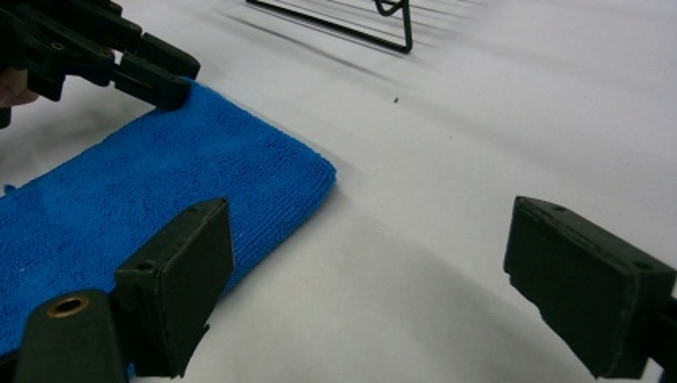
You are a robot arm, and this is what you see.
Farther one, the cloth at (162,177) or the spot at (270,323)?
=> the cloth at (162,177)
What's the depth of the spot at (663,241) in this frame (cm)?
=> 12.6 cm
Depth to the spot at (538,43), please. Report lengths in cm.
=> 20.2 cm
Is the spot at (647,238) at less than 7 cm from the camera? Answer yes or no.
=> no
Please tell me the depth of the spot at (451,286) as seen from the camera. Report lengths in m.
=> 0.134 m
